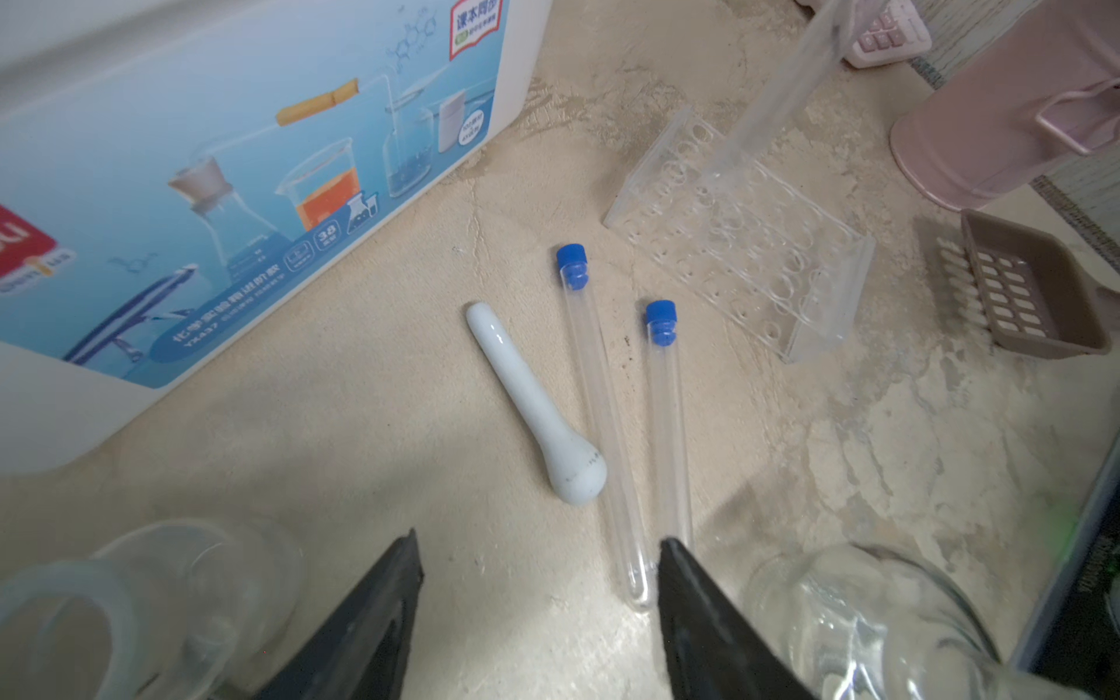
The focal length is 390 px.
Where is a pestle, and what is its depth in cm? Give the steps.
Position in the image: (532, 400)
Opposite edges: (496, 315), (592, 500)
Apparent size = √((592 − 496)² + (500 − 315)²) = 208 px
True size ≈ 8.9 cm
Depth = focal length × true size ÷ apparent size = 390 × 8.9 ÷ 208 = 16.7 cm
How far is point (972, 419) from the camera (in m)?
0.240
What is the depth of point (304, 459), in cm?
16.2
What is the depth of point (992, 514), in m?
0.220
